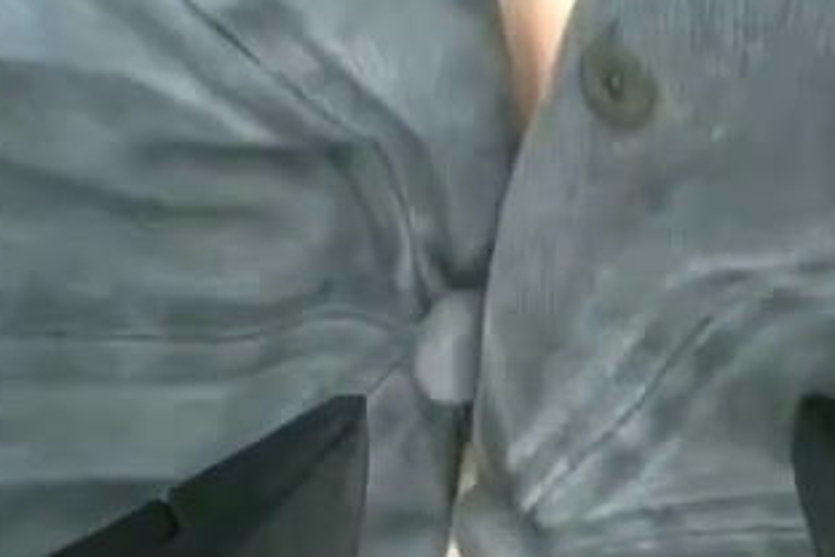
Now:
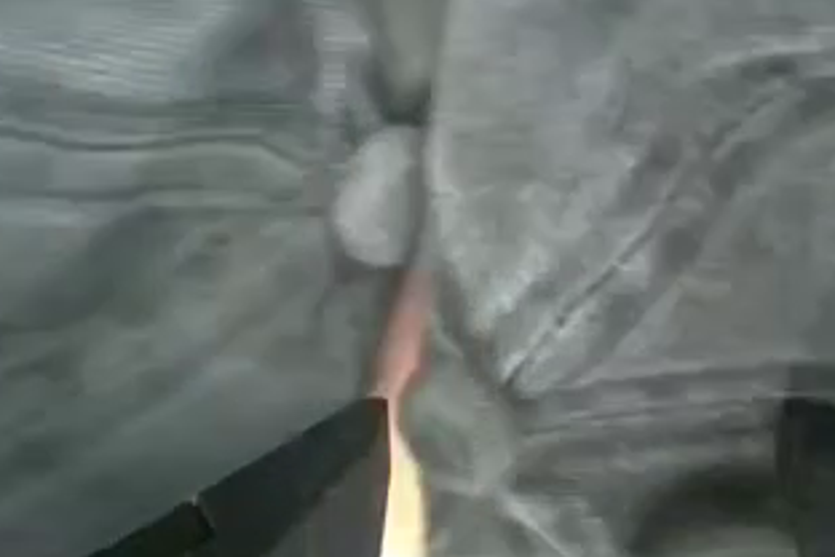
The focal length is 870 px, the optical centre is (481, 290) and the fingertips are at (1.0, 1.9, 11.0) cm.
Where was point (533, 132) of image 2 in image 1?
[558, 314]
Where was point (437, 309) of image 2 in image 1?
[486, 446]
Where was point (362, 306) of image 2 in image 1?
[441, 436]
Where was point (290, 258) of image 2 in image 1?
[382, 401]
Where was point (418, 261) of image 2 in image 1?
[477, 403]
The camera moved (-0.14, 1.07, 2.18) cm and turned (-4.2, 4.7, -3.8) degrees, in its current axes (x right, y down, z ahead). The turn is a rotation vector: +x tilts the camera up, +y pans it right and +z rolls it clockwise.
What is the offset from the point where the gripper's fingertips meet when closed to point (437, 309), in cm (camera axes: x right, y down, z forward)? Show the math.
Same point in image 1: (486, 446)
Lens distortion: small
Corrected for the turn = (486, 446) rotated by (4.2, -4.7, 3.8) degrees = (407, 379)
Shift in y = 379 - 309 = 70 px
Pixels from centre = 379 - 290 = 89 px
Depth = (focal length × move down - pixels from centre × move ahead) / shift = (870 × 1.07 - 89 × 2.18) / 70 = (930.9 - 194.02) / 70 = 736.88 / 70 = 10.5 cm
Right of the camera = (x - centre x) × depth / focal length = (437 - 481) × 10.5 / 870 = -0.5 cm
Down from the camera = (y - centre y) × depth / focal length = (309 - 290) × 10.5 / 870 = 0.2 cm
From the fingertips = (right, down, depth) - fingertips = (-0.5, 0.2, 10.5) - (1.0, 1.9, 11.0) = (-1.5, -1.7, -0.5) cm
Between the fingers? maybe
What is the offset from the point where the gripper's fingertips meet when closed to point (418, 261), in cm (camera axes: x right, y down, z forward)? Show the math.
Same point in image 1: (477, 403)
Lens distortion: small
Corrected for the turn = (477, 403) rotated by (4.2, -4.7, 3.8) degrees = (400, 336)
Shift in y = 336 - 261 = 75 px
Pixels from centre = 336 - 290 = 46 px
Depth = (focal length × move down - pixels from centre × move ahead) / shift = (870 × 1.07 - 46 × 2.18) / 75 = (930.9 - 100.28) / 75 = 830.62 / 75 = 11.1 cm
Right of the camera = (x - centre x) × depth / focal length = (418 - 481) × 11.1 / 870 = -0.8 cm
Down from the camera = (y - centre y) × depth / focal length = (261 - 290) × 11.1 / 870 = -0.4 cm
From the fingertips = (right, down, depth) - fingertips = (-0.8, -0.4, 11.1) - (1.0, 1.9, 11.0) = (-1.8, -2.3, 0.1) cm
Between the fingers? no
